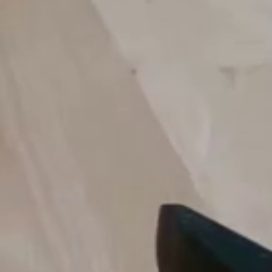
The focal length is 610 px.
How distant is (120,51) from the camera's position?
34.4 cm

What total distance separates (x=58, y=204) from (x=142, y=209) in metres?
0.034

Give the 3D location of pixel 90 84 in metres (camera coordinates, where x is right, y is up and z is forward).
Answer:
(-0.025, 0.027, 0.316)

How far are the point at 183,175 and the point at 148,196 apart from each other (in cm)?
2.1

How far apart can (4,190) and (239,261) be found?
0.588 ft

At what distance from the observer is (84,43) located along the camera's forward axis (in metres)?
0.346

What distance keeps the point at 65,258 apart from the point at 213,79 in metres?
0.143

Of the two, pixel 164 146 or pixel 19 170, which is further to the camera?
pixel 164 146

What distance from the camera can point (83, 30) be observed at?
0.356 meters

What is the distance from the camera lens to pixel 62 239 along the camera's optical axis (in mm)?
236

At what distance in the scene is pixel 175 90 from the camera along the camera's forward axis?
1.052 feet

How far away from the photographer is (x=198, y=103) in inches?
12.37

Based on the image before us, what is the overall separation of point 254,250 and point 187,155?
19.1 cm

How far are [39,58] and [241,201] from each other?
0.134m

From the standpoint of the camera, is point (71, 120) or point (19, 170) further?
point (71, 120)

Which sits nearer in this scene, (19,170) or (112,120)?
(19,170)

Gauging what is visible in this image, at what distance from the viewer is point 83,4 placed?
380 millimetres

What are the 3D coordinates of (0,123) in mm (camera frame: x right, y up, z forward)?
(-65, 6, 284)

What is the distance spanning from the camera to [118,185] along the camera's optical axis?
26.3 centimetres

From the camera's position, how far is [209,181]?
27.1 cm

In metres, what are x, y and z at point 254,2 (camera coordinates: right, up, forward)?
(0.071, 0.083, 0.402)
